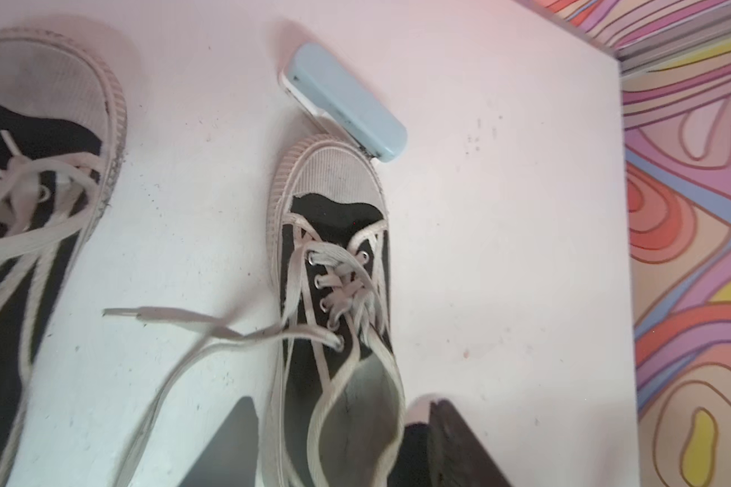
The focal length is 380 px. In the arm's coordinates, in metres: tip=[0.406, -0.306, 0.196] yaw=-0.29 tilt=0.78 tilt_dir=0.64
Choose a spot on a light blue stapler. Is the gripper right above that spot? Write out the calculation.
Light blue stapler: pixel (343, 101)
Spot straight below the gripper: (201, 323)
Gap right in the image ≈ 0.085 m
Gap up in the image ≈ 0.145 m
Image right, in the arm's axes = (cos(yaw), sin(yaw)) = (cos(-0.29), sin(-0.29)) = (0.958, -0.286)
Image up, in the arm's axes = (-sin(yaw), cos(yaw)) = (0.286, 0.958)
Move = gap right × image right + gap up × image up = 0.085 × (0.958, -0.286) + 0.145 × (0.286, 0.958) = (0.123, 0.115) m
New position = tip + move = (0.406, -0.306) + (0.123, 0.115) = (0.529, -0.191) m
Distance to move = √(0.123² + 0.115²) = 0.168 m
Lined up (within 0.02 m)? 0.168 ≥ 0.02, so no
